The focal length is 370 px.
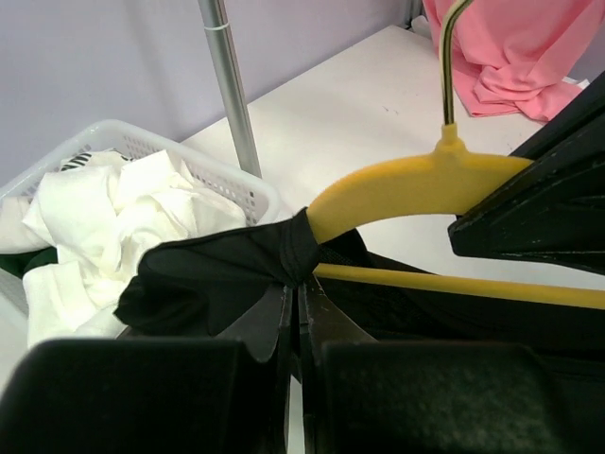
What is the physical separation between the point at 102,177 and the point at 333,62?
52.6cm

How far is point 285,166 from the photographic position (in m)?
0.58

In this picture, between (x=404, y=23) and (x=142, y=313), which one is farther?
(x=404, y=23)

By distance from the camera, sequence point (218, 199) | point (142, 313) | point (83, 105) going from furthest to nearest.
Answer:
point (83, 105) > point (218, 199) > point (142, 313)

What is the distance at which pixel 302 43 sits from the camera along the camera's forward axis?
69.6cm

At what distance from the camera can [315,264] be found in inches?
5.37

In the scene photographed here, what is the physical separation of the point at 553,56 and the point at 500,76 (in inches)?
2.92

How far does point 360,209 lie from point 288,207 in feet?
1.31

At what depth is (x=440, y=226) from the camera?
1.567 ft

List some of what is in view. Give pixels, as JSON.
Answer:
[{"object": "yellow hanger", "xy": [417, 183]}]

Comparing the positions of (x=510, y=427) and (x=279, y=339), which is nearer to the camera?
(x=510, y=427)

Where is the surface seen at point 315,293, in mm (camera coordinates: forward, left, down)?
(112, -3, 19)

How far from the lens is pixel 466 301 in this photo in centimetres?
18.4

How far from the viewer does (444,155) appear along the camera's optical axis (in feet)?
0.34

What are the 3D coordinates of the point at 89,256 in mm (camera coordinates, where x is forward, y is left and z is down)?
(376, 221, 27)

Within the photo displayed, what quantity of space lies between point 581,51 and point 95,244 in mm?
687

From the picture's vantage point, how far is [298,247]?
5.49 inches

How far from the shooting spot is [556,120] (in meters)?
0.10
